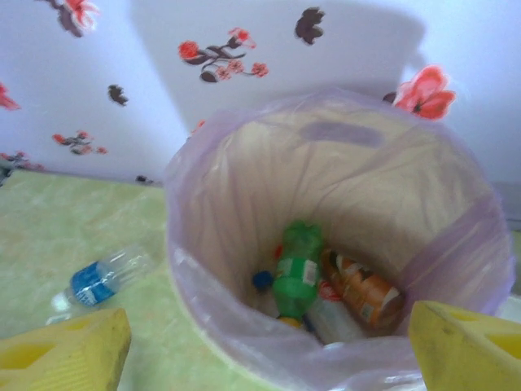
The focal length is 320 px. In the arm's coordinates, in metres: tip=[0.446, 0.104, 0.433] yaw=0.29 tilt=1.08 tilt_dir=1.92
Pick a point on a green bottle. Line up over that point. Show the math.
Green bottle: pixel (295, 274)
Going straight down, the gripper lands at: (293, 377)
Offset right in the picture ≈ 0.001 m
Offset up in the picture ≈ 0.144 m
Picture right, in the arm's axes = (cos(yaw), sin(yaw)) = (cos(0.29), sin(0.29)) = (0.958, 0.286)
Picture up, in the arm's axes = (-sin(yaw), cos(yaw)) = (-0.286, 0.958)
Move = offset right × picture right + offset up × picture up = 0.001 × (0.958, 0.286) + 0.144 × (-0.286, 0.958) = (-0.040, 0.138) m
New position = tip + move = (0.446, 0.104) + (-0.040, 0.138) = (0.406, 0.242) m
Length of the move = √((-0.040)² + 0.138²) = 0.144 m
Lined up before moving (within 0.02 m)? 0.144 ≥ 0.02, so no
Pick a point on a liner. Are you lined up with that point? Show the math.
Liner: pixel (244, 195)
Going straight down, the gripper lands at: (293, 377)
Offset right in the picture ≈ -0.050 m
Offset up in the picture ≈ 0.206 m
Picture right, in the arm's axes = (cos(yaw), sin(yaw)) = (cos(0.29), sin(0.29)) = (0.958, 0.286)
Picture up, in the arm's axes = (-sin(yaw), cos(yaw)) = (-0.286, 0.958)
Move = offset right × picture right + offset up × picture up = -0.050 × (0.958, 0.286) + 0.206 × (-0.286, 0.958) = (-0.107, 0.183) m
New position = tip + move = (0.446, 0.104) + (-0.107, 0.183) = (0.339, 0.287) m
Length of the move = √((-0.107)² + 0.183²) = 0.212 m
Lined up (within 0.02 m)? 0.212 ≥ 0.02, so no
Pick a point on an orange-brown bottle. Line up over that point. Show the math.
Orange-brown bottle: pixel (363, 295)
Going straight down, the gripper lands at: (293, 377)
Offset right in the picture ≈ 0.088 m
Offset up in the picture ≈ 0.120 m
Picture right, in the arm's axes = (cos(yaw), sin(yaw)) = (cos(0.29), sin(0.29)) = (0.958, 0.286)
Picture up, in the arm's axes = (-sin(yaw), cos(yaw)) = (-0.286, 0.958)
Move = offset right × picture right + offset up × picture up = 0.088 × (0.958, 0.286) + 0.120 × (-0.286, 0.958) = (0.050, 0.140) m
New position = tip + move = (0.446, 0.104) + (0.050, 0.140) = (0.496, 0.244) m
Length of the move = √(0.050² + 0.140²) = 0.149 m
Lined up before moving (within 0.02 m)? 0.149 ≥ 0.02, so no
